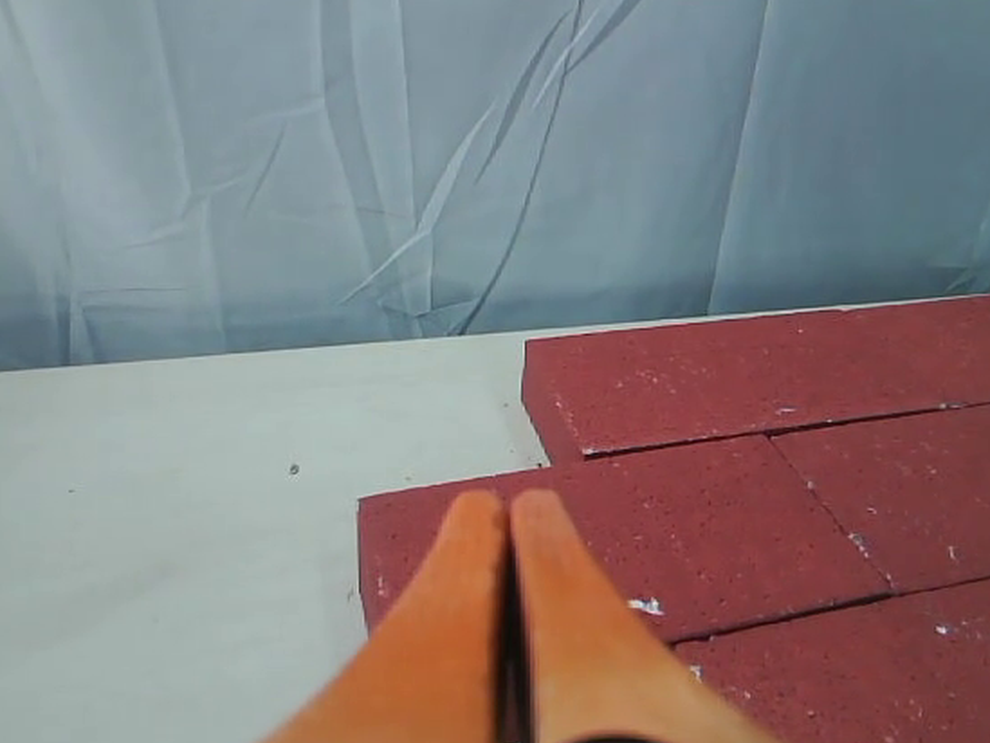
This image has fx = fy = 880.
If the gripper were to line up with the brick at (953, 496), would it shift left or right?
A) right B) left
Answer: A
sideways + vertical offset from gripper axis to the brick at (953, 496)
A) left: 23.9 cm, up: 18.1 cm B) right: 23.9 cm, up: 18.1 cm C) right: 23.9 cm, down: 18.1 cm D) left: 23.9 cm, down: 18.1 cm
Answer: C
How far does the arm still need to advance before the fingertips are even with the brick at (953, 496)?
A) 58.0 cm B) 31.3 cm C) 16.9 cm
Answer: B
